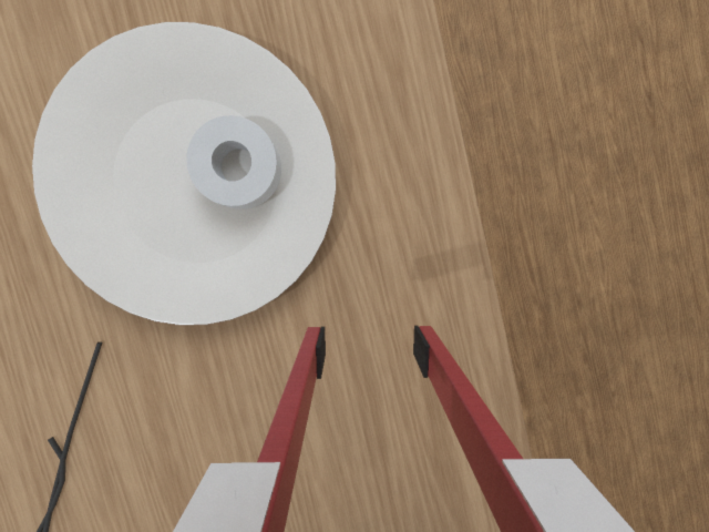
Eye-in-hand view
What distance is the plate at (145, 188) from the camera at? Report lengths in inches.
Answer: 9.8 in.
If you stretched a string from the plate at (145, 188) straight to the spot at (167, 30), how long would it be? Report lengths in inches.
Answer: 5.0 in.
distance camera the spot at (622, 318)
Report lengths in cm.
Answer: 93.6 cm.
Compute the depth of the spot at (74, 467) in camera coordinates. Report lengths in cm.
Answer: 26.4 cm.
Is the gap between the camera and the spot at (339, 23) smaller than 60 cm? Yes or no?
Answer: Yes.
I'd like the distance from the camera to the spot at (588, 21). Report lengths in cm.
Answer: 87.9 cm.
